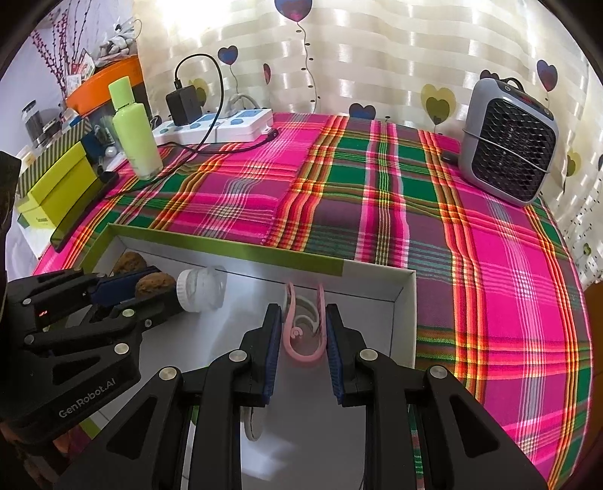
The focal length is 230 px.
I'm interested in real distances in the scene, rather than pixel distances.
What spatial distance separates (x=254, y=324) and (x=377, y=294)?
0.074 m

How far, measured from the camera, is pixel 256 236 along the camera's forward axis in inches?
6.91

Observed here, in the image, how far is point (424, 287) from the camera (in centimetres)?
13.7

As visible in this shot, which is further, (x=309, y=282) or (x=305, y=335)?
(x=309, y=282)

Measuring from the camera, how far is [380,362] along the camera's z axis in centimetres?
7.0

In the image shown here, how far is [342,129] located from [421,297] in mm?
259

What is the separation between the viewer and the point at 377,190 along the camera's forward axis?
20.0 cm

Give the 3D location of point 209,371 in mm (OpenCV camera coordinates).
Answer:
(-30, 40, 66)

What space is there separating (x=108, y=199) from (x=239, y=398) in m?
0.340

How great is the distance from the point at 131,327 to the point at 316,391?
9.9 cm

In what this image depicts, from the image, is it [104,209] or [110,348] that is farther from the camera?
[104,209]

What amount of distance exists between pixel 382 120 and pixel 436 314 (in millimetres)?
336

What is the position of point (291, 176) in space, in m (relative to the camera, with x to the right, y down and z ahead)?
(-0.009, -0.076, 0.222)

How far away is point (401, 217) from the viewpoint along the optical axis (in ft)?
0.579

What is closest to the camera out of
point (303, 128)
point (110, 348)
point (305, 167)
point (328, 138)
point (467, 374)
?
point (110, 348)

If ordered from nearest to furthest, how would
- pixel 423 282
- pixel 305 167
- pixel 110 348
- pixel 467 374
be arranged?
pixel 110 348 < pixel 467 374 < pixel 423 282 < pixel 305 167

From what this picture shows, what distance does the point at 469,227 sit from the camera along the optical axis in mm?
166

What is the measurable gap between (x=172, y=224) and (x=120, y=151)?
0.406 m

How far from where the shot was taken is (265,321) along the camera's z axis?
0.100 meters

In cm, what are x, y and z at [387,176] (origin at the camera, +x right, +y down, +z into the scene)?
(8.9, -7.7, 21.4)

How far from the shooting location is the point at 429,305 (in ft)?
0.423

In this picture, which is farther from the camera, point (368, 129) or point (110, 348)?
point (368, 129)

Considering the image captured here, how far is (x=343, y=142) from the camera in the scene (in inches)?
10.47
